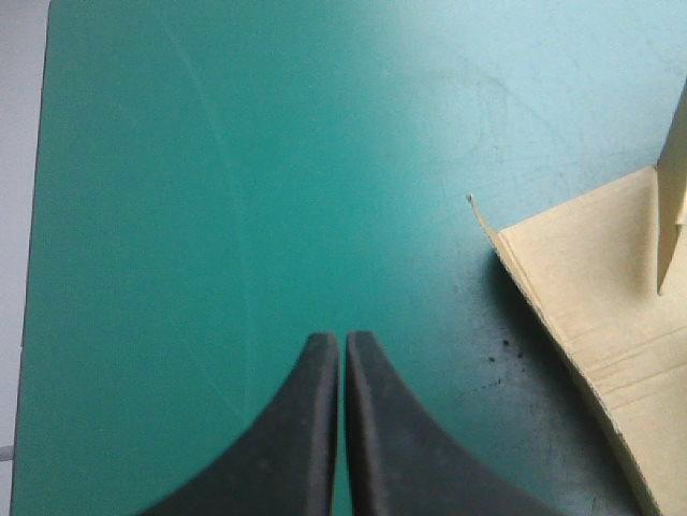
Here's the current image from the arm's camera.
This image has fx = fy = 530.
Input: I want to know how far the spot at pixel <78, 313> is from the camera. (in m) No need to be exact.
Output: The camera is 0.42m from the spot at pixel <78, 313>.
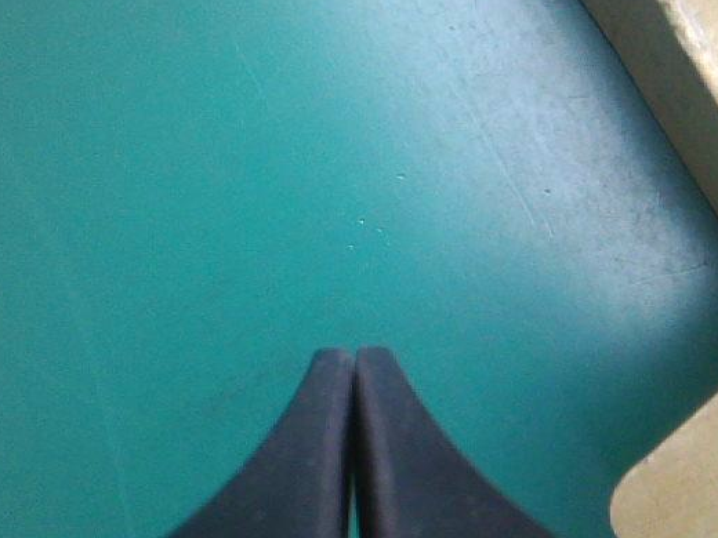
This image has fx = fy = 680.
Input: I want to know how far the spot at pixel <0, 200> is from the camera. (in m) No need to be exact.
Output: The camera is 0.40m from the spot at pixel <0, 200>.
